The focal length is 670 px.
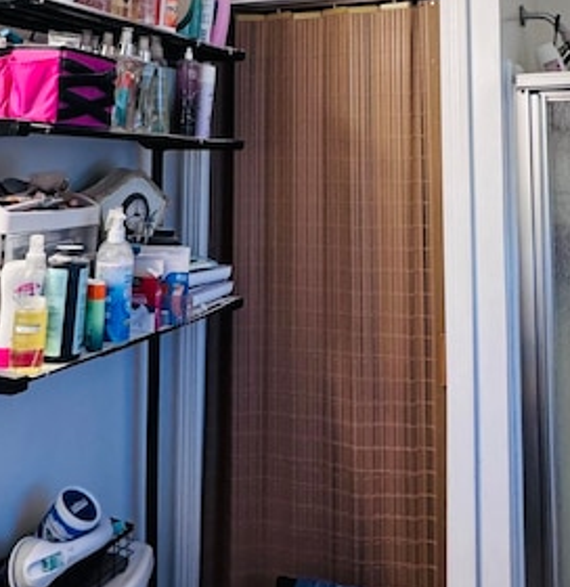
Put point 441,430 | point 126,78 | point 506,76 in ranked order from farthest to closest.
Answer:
point 441,430 → point 506,76 → point 126,78

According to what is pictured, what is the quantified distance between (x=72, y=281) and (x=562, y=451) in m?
1.05

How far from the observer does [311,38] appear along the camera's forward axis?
1.58 m

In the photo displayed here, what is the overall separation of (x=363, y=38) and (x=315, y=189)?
1.26ft

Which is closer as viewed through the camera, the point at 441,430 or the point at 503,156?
the point at 503,156

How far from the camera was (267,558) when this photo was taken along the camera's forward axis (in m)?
1.80

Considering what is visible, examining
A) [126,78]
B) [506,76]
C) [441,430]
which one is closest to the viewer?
[126,78]

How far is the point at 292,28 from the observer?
62.6 inches

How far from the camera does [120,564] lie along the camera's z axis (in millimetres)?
1442

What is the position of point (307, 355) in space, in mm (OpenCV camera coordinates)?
(59, 136, 1692)

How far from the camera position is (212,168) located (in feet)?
5.69

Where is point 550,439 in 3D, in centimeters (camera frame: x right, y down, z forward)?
(56, 29, 145)

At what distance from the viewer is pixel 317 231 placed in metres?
1.65

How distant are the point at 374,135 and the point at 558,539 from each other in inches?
37.7

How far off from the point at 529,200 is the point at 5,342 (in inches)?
40.8

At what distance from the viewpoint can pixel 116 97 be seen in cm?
112

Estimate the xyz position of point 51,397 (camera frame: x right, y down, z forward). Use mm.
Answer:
(-466, 193, 1442)

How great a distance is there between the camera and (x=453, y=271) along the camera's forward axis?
4.66ft

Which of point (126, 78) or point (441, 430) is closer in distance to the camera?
point (126, 78)

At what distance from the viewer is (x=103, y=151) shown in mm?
1525

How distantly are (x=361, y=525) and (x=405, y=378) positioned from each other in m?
0.36

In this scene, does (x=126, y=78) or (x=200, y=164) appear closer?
(x=126, y=78)

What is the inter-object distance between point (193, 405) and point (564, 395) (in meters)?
0.89
